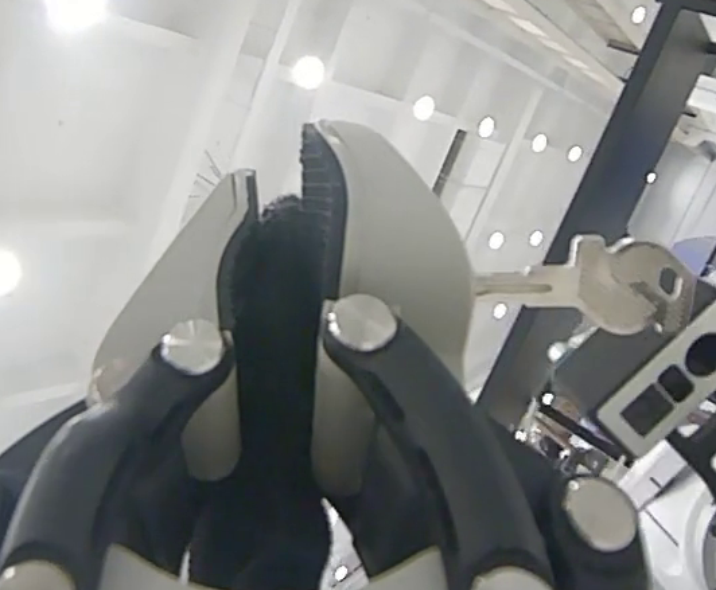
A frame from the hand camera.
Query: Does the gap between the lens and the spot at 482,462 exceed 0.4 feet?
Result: No.
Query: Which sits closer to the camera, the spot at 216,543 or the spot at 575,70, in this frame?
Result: spot at 216,543
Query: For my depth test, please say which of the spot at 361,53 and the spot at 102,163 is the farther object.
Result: spot at 361,53
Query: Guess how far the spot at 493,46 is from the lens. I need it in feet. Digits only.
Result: 17.6
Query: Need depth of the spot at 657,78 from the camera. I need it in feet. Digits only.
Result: 2.9
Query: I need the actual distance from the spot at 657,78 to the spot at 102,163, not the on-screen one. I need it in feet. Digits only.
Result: 10.3
